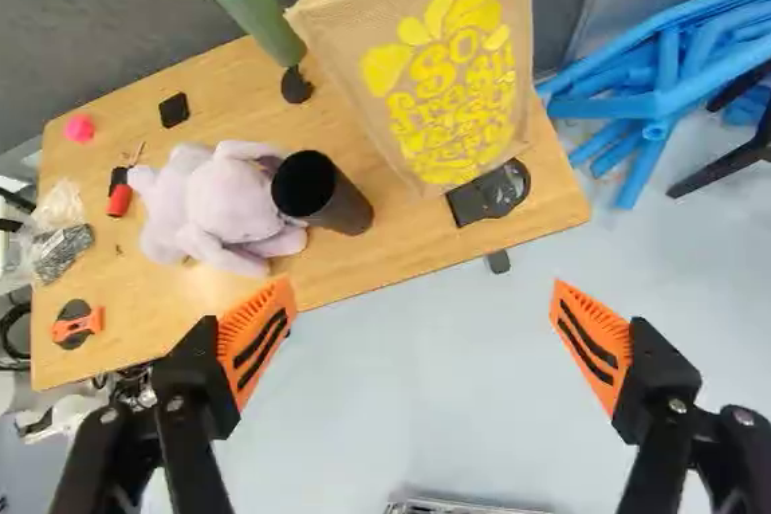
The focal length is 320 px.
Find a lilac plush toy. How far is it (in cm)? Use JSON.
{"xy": [213, 212], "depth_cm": 41.3}
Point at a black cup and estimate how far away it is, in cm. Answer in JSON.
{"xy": [311, 191], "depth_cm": 46.8}
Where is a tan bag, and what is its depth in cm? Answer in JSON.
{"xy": [423, 36], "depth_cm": 28.7}
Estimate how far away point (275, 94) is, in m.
0.657
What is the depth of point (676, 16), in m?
1.058
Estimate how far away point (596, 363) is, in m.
0.134
